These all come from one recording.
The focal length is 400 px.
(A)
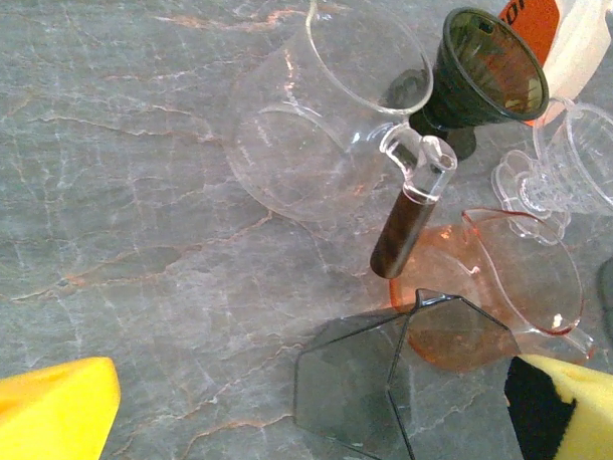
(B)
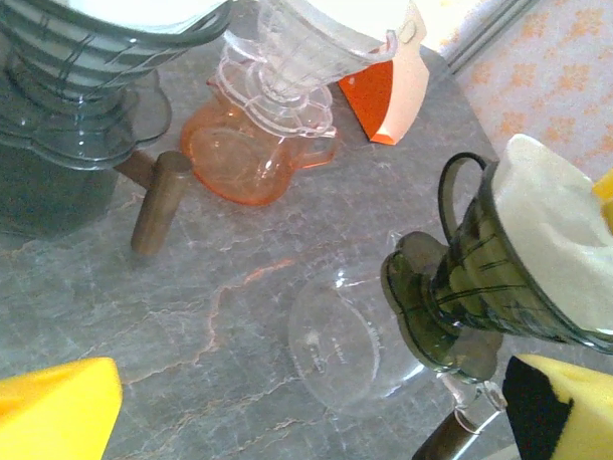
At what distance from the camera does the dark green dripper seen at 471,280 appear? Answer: That's 18.8 cm.
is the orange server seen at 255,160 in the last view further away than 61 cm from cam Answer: no
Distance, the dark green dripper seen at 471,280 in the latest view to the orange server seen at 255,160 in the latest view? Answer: Approximately 19.2 cm.
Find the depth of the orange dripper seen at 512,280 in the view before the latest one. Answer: Estimated at 23.9 cm.
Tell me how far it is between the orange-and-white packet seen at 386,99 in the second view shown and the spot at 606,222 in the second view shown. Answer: 35.8 cm or so.
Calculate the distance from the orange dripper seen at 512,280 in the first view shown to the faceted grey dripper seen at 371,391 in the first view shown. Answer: Close to 12.7 cm.
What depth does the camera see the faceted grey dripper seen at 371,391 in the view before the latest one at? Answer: I'd say 16.7 cm.
